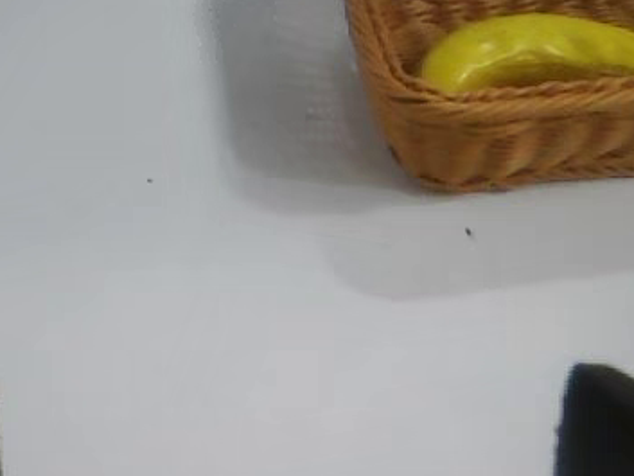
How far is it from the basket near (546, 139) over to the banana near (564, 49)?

64 mm.

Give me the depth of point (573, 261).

417 mm.

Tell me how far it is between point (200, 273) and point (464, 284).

115 mm.

